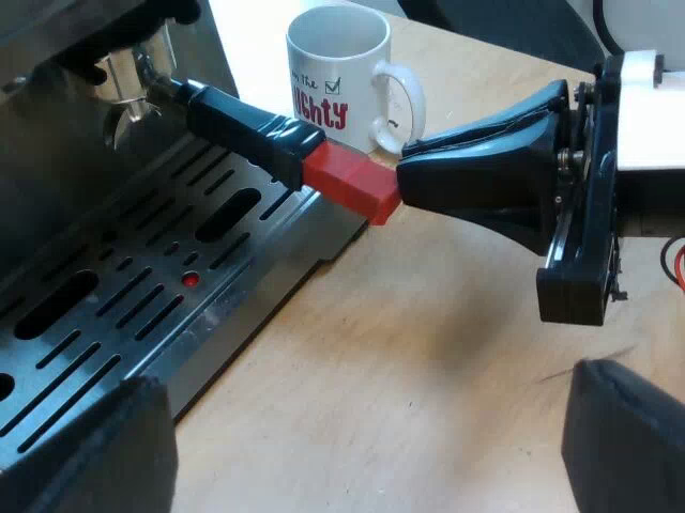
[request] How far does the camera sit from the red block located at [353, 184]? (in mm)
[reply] roughly 294 millimetres
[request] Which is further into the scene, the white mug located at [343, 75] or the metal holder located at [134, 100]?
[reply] the white mug
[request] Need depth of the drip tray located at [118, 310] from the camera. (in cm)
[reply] roughly 37.5 centimetres
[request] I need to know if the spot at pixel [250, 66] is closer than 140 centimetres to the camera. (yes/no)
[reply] yes
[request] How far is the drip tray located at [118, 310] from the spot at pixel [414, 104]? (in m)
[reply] roughly 0.258 metres
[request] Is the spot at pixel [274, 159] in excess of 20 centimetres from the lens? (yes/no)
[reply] yes
